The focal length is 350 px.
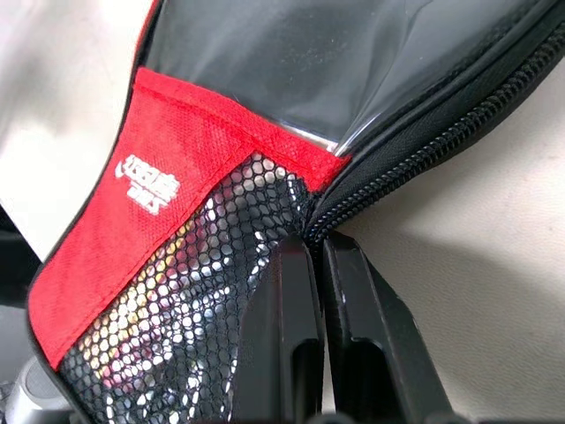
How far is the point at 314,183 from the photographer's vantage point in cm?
9.1

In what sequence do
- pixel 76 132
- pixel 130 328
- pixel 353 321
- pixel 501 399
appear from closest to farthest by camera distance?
pixel 353 321
pixel 501 399
pixel 130 328
pixel 76 132

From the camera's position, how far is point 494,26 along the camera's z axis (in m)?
0.08

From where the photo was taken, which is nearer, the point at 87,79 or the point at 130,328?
the point at 130,328

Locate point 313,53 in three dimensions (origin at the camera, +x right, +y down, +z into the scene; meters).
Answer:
(0.011, -0.049, 0.108)

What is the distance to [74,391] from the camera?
13.3 centimetres

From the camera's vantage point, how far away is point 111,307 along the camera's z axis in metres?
0.13

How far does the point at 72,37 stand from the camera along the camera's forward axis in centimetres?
26.4

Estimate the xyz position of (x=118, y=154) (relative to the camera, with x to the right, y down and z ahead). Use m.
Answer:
(-0.068, -0.025, 0.148)

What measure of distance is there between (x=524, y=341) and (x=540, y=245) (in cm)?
2.5

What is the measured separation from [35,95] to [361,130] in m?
0.29

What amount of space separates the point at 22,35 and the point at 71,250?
0.871 ft

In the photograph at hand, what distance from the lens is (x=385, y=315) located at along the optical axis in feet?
0.21

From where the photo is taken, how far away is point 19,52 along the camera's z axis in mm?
302

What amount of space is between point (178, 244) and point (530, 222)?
102 millimetres

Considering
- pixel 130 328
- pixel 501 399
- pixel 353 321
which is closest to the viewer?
pixel 353 321

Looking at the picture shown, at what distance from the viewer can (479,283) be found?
3.67 inches

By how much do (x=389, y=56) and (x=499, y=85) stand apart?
2.9cm

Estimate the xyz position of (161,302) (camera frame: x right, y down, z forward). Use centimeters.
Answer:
(-3.8, 3.0, 11.3)

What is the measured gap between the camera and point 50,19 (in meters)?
0.29

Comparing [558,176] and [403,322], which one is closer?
[403,322]

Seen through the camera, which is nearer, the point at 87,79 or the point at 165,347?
the point at 165,347
